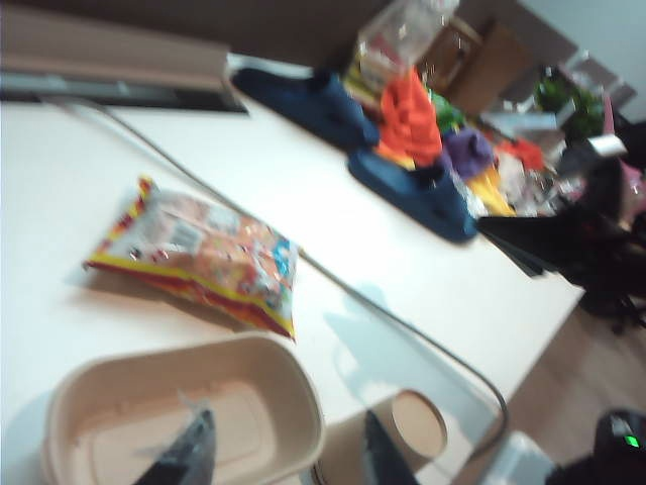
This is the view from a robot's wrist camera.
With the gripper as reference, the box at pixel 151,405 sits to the left.
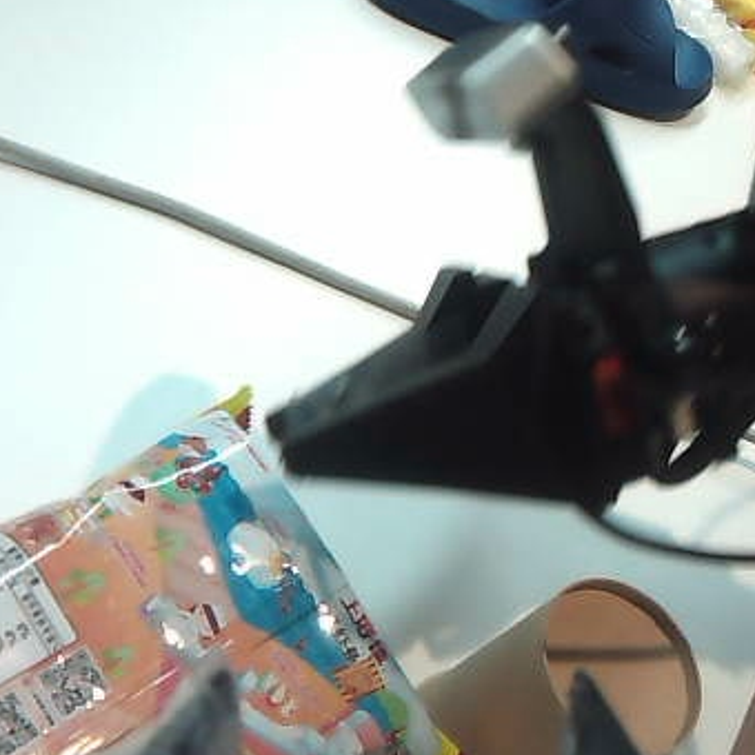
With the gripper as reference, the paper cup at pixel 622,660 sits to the right.
